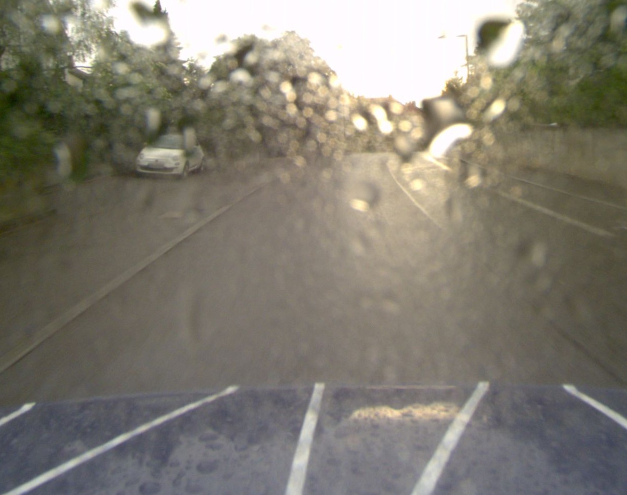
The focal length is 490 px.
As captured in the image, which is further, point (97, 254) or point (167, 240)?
point (167, 240)

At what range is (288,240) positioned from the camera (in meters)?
7.81

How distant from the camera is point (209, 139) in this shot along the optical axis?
19.6m

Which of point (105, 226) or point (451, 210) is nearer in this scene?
point (105, 226)

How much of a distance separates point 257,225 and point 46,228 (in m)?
3.79

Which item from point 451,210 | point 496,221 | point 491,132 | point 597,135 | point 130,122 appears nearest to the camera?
point 496,221

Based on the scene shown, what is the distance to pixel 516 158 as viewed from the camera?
19263mm

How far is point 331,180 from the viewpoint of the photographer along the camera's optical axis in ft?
52.1

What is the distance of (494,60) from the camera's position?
24.1 meters

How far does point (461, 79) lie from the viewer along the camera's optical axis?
34.1m

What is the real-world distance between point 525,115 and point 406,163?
20.2 ft

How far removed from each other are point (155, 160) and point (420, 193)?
334 inches

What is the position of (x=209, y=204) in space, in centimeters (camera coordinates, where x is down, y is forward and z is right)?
(-103, 1127, -239)

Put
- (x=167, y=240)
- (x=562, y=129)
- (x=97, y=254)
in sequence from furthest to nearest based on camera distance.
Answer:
(x=562, y=129) → (x=167, y=240) → (x=97, y=254)

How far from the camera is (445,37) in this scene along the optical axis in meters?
31.5

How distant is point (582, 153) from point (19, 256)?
1337 cm

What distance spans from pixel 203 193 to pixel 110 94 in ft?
24.3

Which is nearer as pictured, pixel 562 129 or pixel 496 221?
pixel 496 221

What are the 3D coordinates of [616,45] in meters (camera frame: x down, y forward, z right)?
(-5.08, 11.46, 7.74)

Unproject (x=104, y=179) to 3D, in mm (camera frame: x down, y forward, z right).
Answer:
(-2070, 14543, -6260)

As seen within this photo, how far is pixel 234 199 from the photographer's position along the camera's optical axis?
38.7ft

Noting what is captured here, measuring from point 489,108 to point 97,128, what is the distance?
16.0m

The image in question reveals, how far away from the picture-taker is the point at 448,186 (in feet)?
45.2
